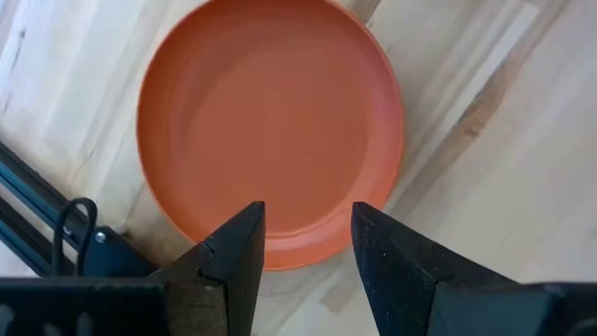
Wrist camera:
Still short of the orange-red plate @ [271, 123] after the jaws advance 26 cm straight ahead? True or false? False
distance left right from fingers to the orange-red plate @ [271, 123] (cm)? left 1.9
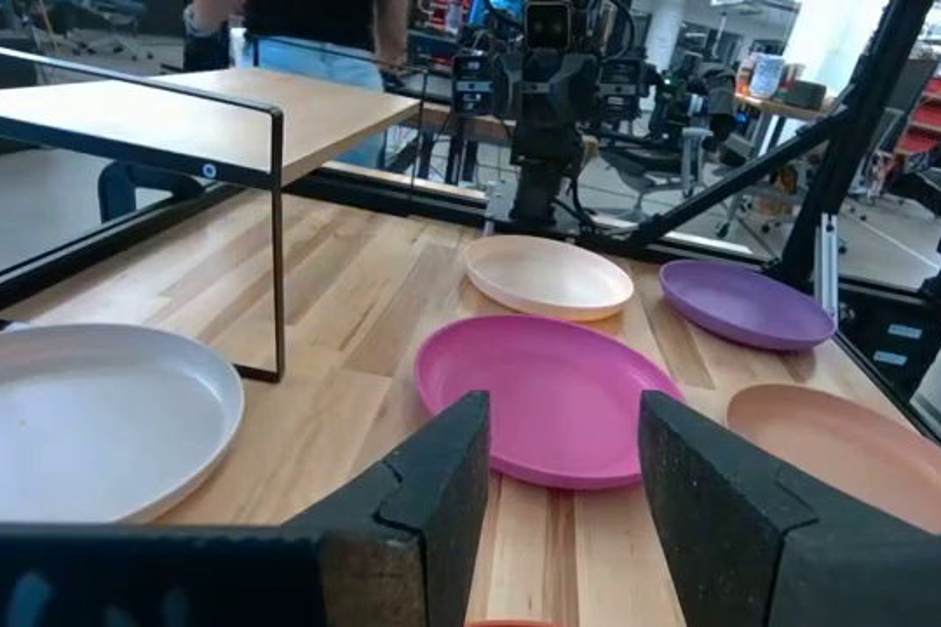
Still short of the off-white plate @ [101, 403] after the jaws advance 10 cm straight ahead? True or false? True
distance left right from fingers to the off-white plate @ [101, 403] (cm)? left 26.1
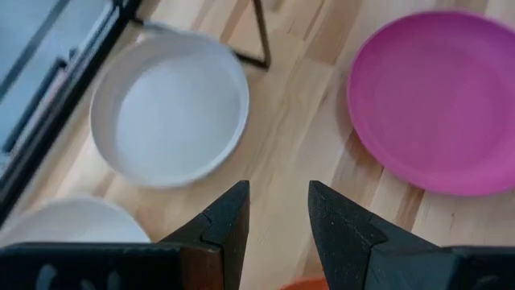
Still short of the off-white plate @ [169, 113] after the jaws advance 50 cm straight ahead? True or false? False
distance left right from fingers to the off-white plate @ [169, 113] (cm)? left 11.8
